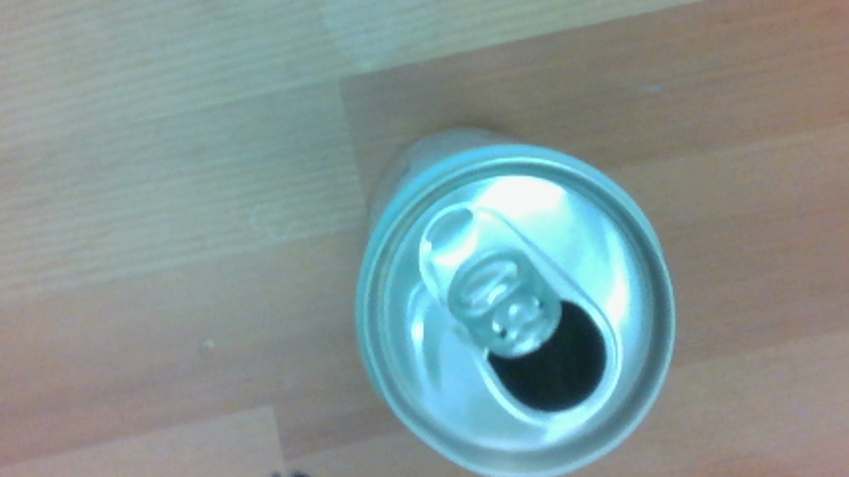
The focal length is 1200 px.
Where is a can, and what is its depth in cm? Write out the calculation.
Position in the image: (519, 293)
Opposite edges: (488, 474), (545, 148)
Size in pixels = sqrt((545 - 488)^2 + (474 - 148)^2) = 331 px
True size: about 5.7 cm
Depth = focal length * true size / size in pixels = 1200 * 5.7 / 331 = 20.7 cm
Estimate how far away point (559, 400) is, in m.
0.208
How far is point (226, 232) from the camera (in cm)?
34.3
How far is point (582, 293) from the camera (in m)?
0.205
